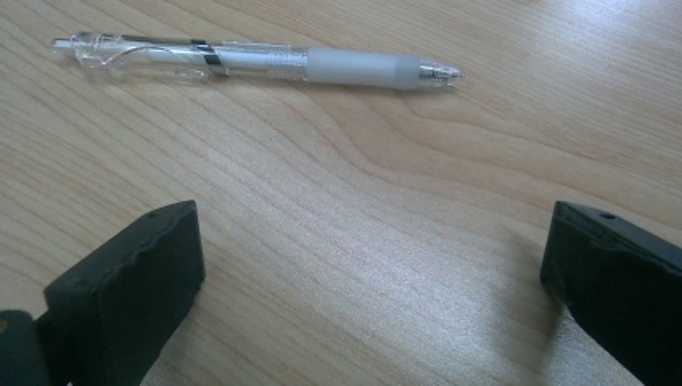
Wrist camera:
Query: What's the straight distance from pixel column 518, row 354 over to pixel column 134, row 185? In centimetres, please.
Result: 12.2cm
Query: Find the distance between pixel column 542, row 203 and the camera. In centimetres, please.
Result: 10.9cm
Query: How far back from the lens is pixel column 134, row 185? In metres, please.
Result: 0.110m
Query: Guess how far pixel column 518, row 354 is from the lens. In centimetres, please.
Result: 9.0cm
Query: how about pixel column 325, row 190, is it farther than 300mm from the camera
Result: No
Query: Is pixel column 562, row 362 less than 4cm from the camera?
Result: No
